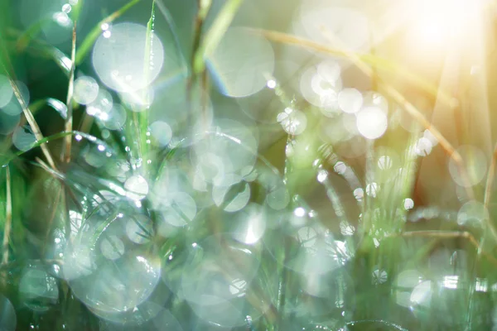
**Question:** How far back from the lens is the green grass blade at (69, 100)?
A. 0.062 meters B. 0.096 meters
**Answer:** B.

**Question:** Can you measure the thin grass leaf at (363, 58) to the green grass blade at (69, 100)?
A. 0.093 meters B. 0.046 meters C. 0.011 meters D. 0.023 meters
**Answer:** B.

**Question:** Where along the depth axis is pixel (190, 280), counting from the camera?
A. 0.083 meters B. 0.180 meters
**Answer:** A.

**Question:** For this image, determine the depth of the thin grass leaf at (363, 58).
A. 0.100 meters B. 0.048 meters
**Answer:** A.

